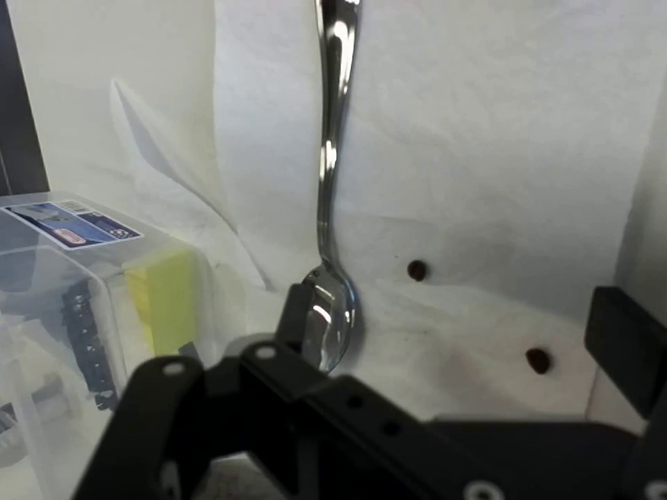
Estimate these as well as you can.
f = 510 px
lens-to-surface at 644,417 distance:
12.7 cm.
distance from camera to the metal spoon at 329,167:
21.2 cm.
measured distance the metal spoon at 329,167 to the surface at 56,214:
19.8 cm.
